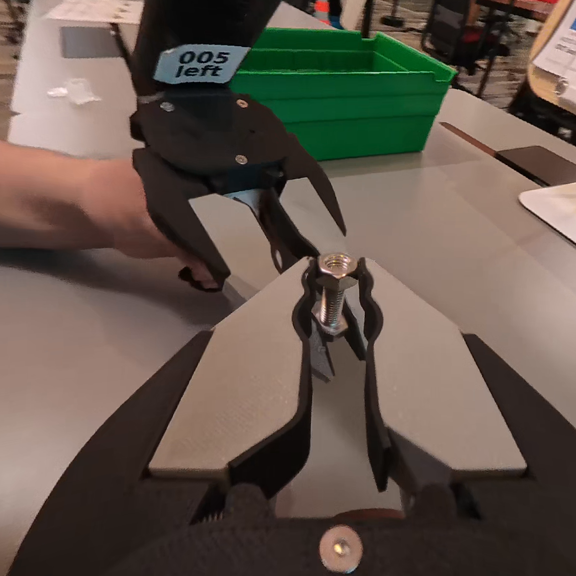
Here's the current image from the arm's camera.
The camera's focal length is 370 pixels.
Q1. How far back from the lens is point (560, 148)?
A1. The camera is 53.1 cm from point (560, 148).

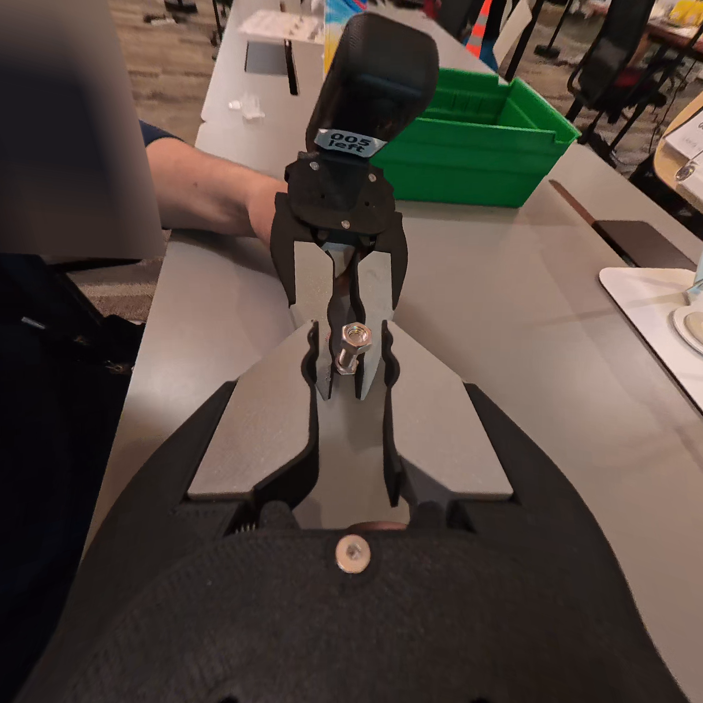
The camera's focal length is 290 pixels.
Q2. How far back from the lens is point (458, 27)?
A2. The camera is 161.8 cm from point (458, 27).

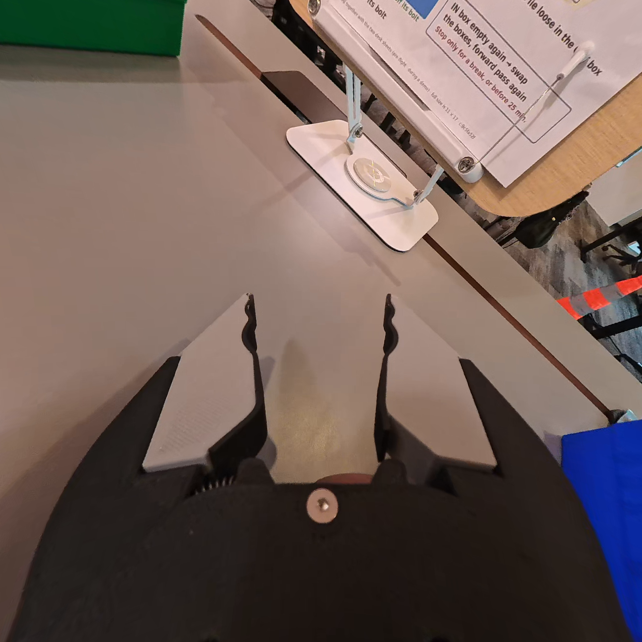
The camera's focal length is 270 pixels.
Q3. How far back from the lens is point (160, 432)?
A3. The camera is 6.6 cm from point (160, 432).

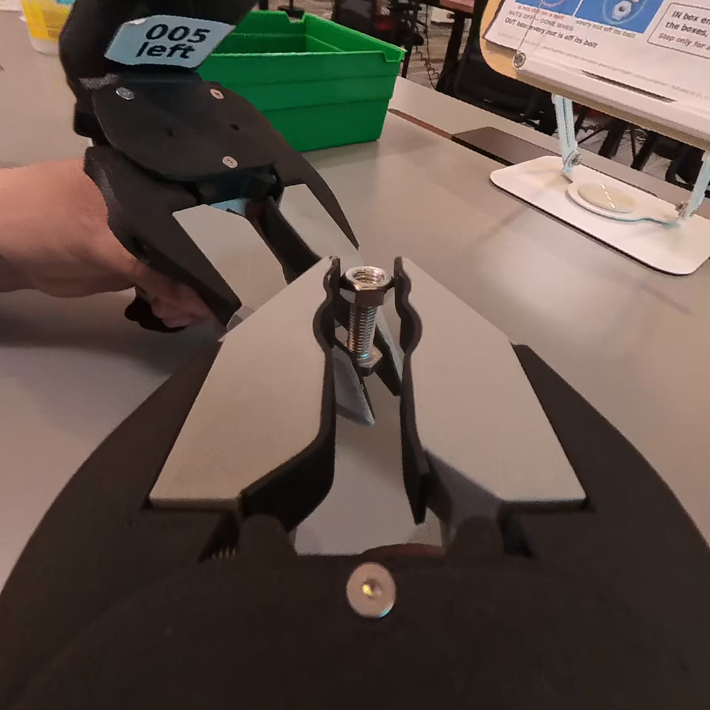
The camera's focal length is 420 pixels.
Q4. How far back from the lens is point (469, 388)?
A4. The camera is 8.4 cm from point (469, 388).

